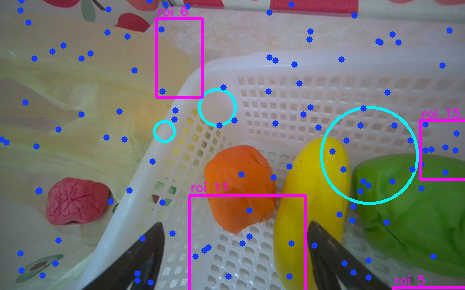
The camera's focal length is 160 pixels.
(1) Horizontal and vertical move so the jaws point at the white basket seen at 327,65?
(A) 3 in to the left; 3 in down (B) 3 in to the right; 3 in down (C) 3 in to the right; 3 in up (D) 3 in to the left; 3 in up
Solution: (C) 3 in to the right; 3 in up
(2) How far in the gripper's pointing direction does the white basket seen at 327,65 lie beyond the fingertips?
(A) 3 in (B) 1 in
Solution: (A) 3 in
